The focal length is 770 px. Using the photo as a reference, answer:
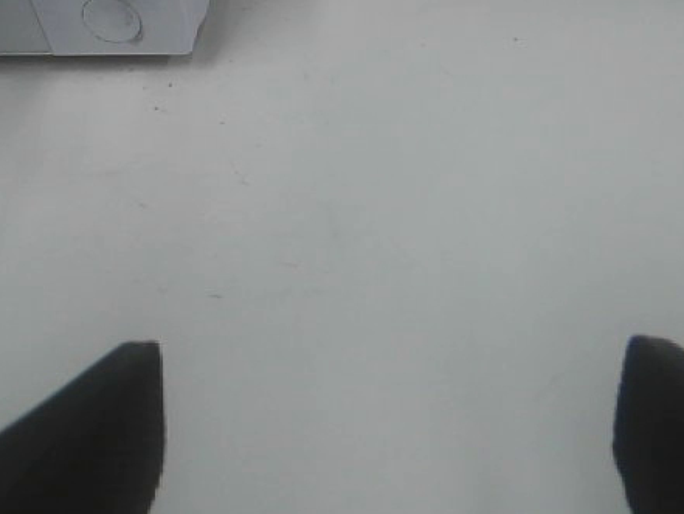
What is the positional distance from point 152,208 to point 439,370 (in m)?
0.194

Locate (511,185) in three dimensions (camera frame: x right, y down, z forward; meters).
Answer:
(0.101, -0.042, 0.456)

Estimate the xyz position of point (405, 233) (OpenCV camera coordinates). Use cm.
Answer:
(3.6, -1.3, 43.9)

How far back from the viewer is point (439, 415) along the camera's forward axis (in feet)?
1.229

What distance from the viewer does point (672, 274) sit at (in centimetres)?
41.3

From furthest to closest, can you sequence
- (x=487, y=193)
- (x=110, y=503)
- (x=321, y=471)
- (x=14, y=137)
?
(x=14, y=137)
(x=487, y=193)
(x=321, y=471)
(x=110, y=503)

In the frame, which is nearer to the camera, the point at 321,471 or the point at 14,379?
the point at 321,471

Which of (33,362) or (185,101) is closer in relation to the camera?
(33,362)

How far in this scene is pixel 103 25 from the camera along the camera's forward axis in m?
0.498

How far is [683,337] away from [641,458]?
0.308m

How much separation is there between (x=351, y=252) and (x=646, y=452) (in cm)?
32.7

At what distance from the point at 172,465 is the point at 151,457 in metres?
0.266

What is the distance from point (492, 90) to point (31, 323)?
31.0cm

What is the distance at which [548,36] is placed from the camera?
537mm

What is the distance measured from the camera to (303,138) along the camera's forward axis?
0.487 metres

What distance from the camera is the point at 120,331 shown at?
0.413 m

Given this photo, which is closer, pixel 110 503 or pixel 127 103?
pixel 110 503

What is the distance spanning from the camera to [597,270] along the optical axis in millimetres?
417

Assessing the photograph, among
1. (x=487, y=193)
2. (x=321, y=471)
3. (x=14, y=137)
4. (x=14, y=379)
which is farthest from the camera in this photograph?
(x=14, y=137)

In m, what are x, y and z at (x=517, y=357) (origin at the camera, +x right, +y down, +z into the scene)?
(0.088, 0.050, 0.389)

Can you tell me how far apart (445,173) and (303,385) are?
0.521 ft

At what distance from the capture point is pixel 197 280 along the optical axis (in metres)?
0.429

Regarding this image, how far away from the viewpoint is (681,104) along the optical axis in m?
0.491
